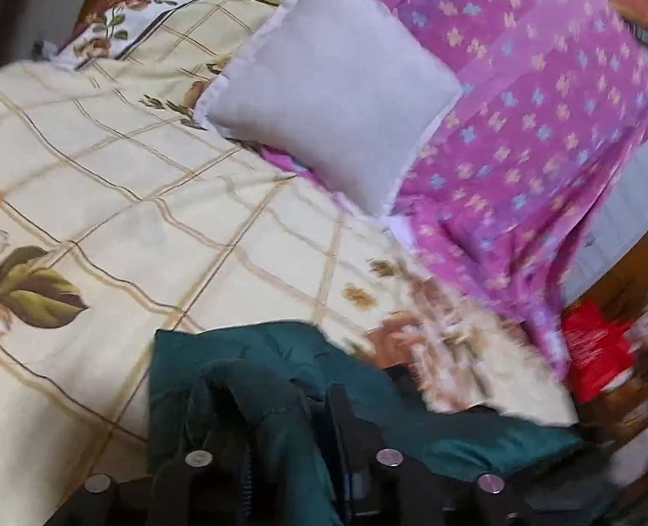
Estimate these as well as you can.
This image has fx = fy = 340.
**Question:** How far apart, point to point, are the spot at [418, 379] and the purple flowered quilt at [530, 106]? I need it in inches.
**Answer:** 29.0 inches

**Question:** How far apart, point to point, are the pale grey pillow at [328, 85] and the bed at [89, 172]? I need it in inches.
**Answer:** 15.2 inches

**Question:** How far apart, point to point, are the spot at [104, 267] and the spot at [216, 341]? I need it in inches.
**Answer:** 4.4 inches

